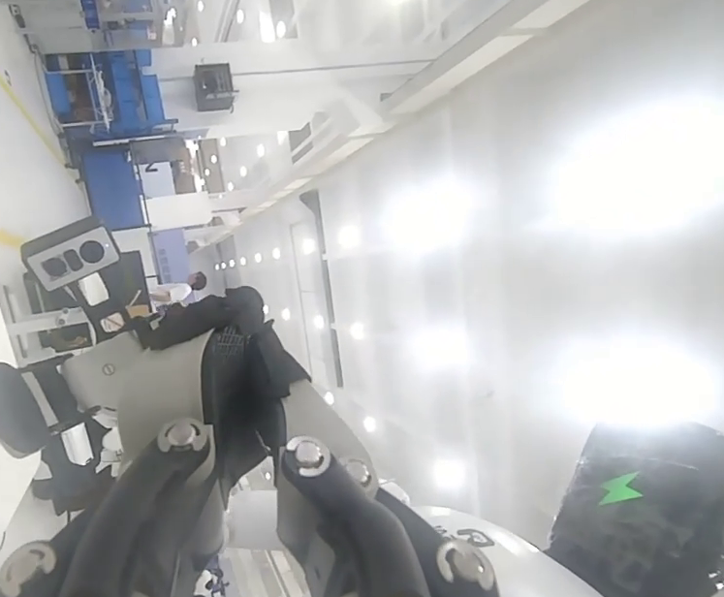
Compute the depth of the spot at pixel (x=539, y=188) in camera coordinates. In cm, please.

329.7 cm

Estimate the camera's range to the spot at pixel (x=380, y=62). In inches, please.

171.3 in

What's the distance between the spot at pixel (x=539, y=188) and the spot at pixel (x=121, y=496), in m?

3.487 m

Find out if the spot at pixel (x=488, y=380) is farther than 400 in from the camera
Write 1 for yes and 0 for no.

0

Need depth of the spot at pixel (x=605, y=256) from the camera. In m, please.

2.978 m

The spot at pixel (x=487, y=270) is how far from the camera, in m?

3.883 m

